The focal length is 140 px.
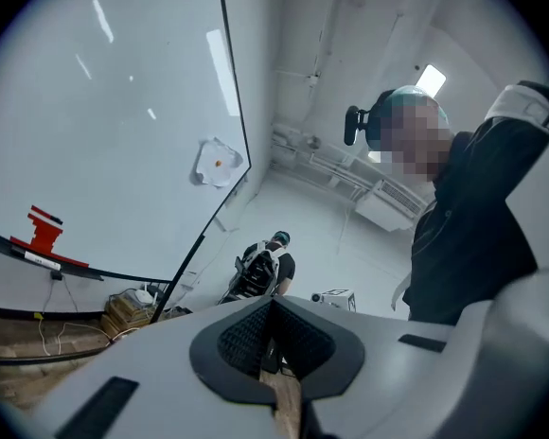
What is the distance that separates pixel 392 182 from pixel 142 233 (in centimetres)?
277.6

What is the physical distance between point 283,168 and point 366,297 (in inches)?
113.48

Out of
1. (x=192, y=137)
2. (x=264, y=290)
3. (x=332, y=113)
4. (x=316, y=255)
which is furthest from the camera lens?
(x=316, y=255)

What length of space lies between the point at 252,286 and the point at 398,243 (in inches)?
122.74

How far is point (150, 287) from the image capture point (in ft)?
3.43

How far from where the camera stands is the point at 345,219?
261.0 centimetres

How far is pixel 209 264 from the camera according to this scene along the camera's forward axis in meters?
2.05

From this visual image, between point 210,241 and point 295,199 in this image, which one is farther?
point 295,199

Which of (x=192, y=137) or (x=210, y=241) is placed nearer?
(x=192, y=137)

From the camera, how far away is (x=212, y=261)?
6.791 feet

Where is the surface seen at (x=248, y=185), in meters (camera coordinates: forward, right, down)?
(2.298, -0.425, -0.554)

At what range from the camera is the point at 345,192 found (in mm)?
2713

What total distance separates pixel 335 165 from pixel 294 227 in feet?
4.21

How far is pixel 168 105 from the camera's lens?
305mm

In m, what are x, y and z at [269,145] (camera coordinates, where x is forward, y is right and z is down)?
(2.315, -0.084, -1.280)

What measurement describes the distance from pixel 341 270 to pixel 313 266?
49.3cm

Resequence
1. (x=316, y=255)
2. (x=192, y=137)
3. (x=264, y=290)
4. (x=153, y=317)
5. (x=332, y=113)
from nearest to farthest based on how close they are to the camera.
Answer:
(x=192, y=137) → (x=153, y=317) → (x=264, y=290) → (x=332, y=113) → (x=316, y=255)

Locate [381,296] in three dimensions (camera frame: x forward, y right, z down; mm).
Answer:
(2020, 1919, 1354)

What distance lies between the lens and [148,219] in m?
0.42

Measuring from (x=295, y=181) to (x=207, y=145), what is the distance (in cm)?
249.8

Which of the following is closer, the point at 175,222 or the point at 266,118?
the point at 175,222

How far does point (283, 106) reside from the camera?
67.95 inches

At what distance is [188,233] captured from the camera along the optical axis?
2.199ft
